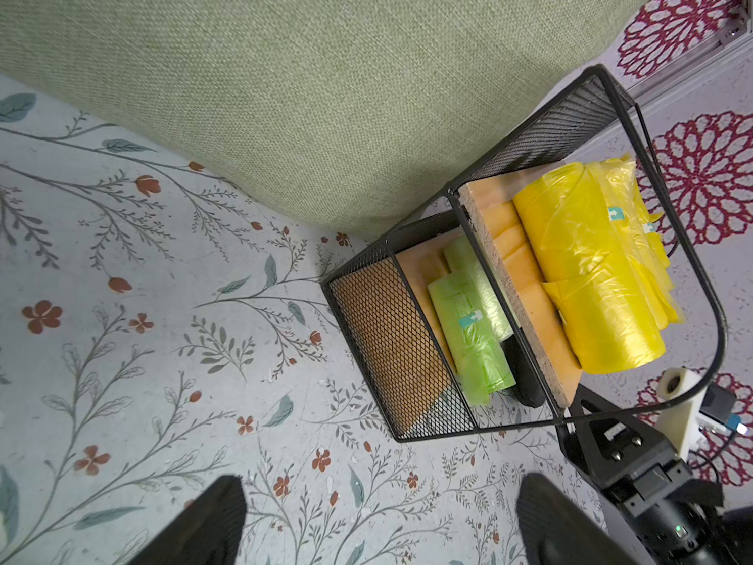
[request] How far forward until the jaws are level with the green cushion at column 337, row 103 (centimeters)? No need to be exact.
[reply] 16
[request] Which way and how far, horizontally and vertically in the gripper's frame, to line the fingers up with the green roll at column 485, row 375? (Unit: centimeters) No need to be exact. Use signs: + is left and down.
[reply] (-7, 6)
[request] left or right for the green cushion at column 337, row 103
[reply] left
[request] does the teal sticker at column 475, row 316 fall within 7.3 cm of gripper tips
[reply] No
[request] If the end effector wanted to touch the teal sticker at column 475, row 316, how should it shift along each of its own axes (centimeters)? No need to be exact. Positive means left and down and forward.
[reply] (-6, 3, 15)
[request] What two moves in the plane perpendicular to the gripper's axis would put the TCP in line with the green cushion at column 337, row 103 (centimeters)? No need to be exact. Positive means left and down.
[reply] (3, -9)
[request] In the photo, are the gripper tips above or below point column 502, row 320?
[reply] Below
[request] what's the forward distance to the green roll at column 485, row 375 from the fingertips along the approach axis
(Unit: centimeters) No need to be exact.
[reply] 13
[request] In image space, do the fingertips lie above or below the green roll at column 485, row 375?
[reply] Below
